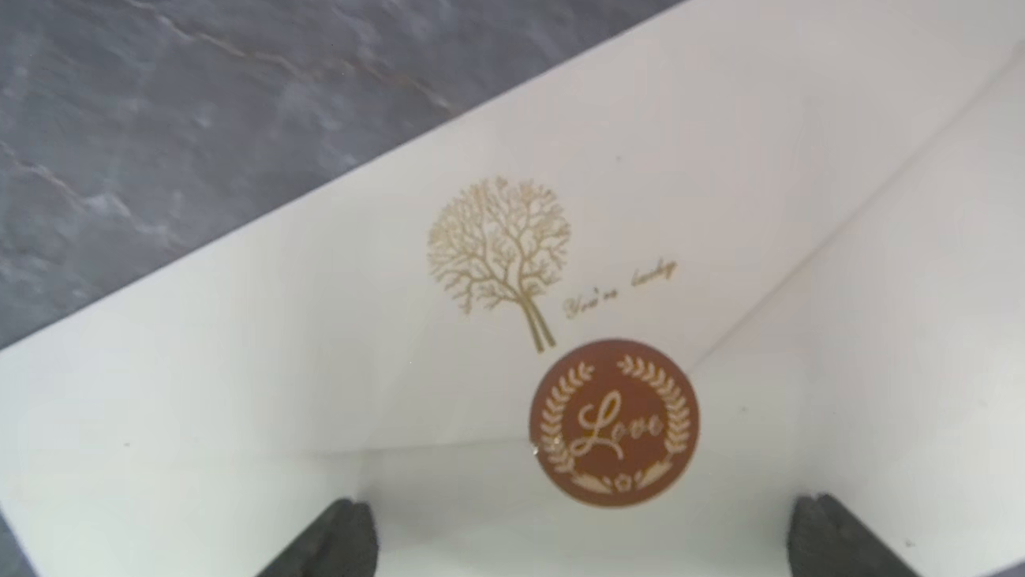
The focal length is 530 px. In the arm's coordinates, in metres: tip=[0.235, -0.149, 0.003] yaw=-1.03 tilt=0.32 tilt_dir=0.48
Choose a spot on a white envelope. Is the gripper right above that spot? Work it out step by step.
White envelope: at (648, 170)
Where the gripper would land: (578, 519)
Offset right in the picture: about 0.012 m
Offset up in the picture: about 0.058 m
Picture right, in the arm's axes = (cos(yaw), sin(yaw)) = (cos(-1.03), sin(-1.03)) = (0.515, -0.857)
Picture up, in the arm's axes = (-sin(yaw), cos(yaw)) = (0.857, 0.515)
Move = offset right * picture right + offset up * picture up = 0.012 * (0.515, -0.857) + 0.058 * (0.857, 0.515) = (0.056, 0.020) m
New position = tip + move = (0.235, -0.149) + (0.056, 0.020) = (0.291, -0.129) m
Length of the move = sqrt(0.056^2 + 0.020^2) = 0.059 m
Lined up (within 0.02 m)? 0.059 >= 0.02, so no
